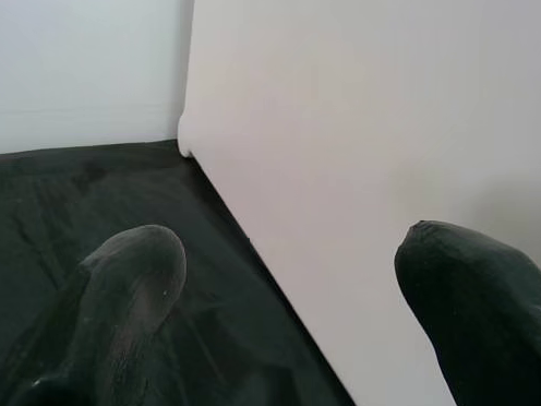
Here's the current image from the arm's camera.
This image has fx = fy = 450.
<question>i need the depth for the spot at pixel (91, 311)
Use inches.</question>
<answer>2.5 inches.</answer>
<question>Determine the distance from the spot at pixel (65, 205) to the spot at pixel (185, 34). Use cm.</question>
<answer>25.7 centimetres.</answer>
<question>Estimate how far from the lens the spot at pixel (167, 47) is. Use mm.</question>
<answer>522 millimetres.</answer>
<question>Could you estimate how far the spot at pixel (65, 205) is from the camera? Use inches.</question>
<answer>15.7 inches.</answer>
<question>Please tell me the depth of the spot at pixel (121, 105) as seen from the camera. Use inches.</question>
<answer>20.5 inches.</answer>
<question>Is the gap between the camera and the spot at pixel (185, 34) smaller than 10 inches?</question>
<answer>No.</answer>
